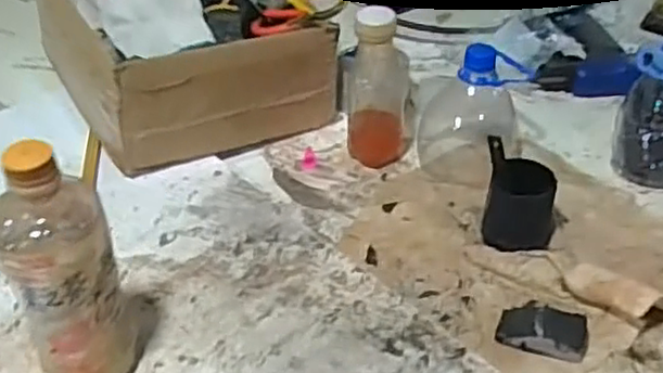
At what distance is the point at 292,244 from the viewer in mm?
672

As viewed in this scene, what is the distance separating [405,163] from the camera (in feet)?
2.60

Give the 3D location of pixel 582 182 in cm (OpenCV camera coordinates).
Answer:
(25.5, -0.4, 74.5)

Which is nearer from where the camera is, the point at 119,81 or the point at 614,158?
the point at 119,81

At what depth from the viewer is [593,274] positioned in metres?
0.61

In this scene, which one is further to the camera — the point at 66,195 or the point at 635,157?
the point at 635,157

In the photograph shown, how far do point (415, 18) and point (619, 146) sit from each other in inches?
14.96

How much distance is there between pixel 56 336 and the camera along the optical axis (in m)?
0.50

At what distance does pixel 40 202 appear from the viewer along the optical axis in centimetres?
44.8

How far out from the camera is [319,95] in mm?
811

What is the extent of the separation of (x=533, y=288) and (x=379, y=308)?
137 mm

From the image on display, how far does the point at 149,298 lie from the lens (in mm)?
626

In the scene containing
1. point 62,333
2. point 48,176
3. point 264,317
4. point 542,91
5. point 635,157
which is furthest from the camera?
point 542,91

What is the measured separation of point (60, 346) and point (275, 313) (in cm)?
17.2

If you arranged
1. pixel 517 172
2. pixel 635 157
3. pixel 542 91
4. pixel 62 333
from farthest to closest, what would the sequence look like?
pixel 542 91 > pixel 635 157 > pixel 517 172 > pixel 62 333

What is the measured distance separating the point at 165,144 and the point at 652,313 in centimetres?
47.5

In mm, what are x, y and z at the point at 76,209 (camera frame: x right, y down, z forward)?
(-159, 15, 460)

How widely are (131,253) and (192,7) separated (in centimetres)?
27.3

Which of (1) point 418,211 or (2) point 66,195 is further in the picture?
(1) point 418,211

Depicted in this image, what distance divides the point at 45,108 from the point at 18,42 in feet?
0.70

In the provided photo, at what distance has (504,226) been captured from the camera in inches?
26.47

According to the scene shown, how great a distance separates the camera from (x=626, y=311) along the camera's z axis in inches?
22.99

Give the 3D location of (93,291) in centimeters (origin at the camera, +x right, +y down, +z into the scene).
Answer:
(-15.7, 6.9, 48.7)
